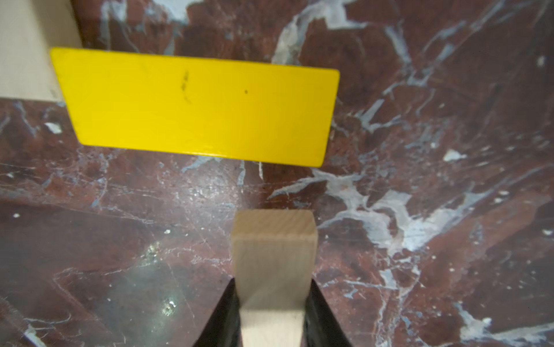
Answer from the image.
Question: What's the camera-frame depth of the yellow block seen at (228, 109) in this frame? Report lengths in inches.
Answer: 2.5 inches

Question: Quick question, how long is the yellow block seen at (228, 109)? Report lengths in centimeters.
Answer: 8.9 centimeters

